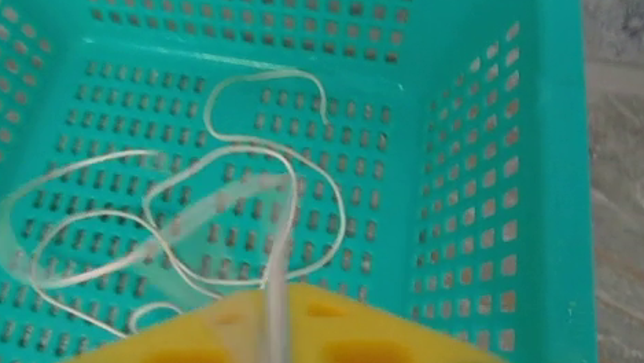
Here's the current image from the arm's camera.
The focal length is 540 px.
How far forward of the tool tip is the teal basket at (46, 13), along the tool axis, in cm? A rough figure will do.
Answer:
Estimated 20 centimetres.
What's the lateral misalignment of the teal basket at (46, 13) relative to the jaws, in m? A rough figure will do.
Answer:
Close to 0.12 metres left.
